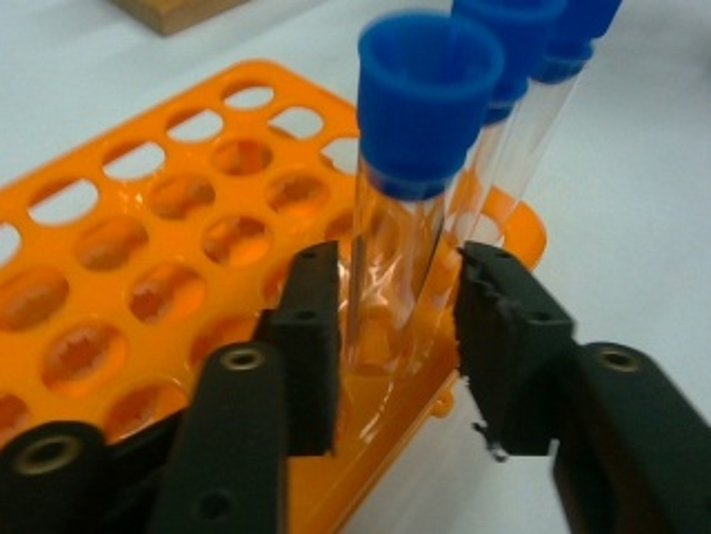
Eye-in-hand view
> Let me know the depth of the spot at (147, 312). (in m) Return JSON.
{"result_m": 0.116}
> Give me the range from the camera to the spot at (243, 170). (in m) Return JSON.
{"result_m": 0.151}
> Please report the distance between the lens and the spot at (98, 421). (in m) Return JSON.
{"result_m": 0.097}
